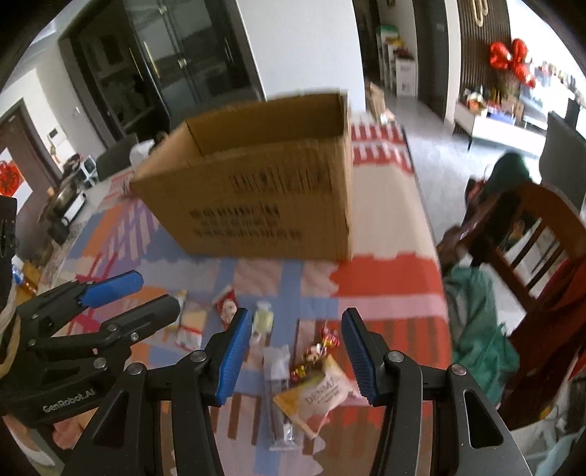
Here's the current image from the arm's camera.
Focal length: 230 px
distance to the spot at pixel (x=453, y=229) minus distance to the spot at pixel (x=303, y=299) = 8.3 cm
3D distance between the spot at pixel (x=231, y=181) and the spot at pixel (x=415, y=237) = 22.1 cm
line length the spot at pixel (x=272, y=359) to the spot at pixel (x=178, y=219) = 18.3 cm
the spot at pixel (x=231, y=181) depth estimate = 17.4 cm
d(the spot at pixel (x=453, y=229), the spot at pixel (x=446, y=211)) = 108.0 cm
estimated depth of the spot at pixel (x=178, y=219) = 23.5 cm
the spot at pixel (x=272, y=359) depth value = 19.6 cm
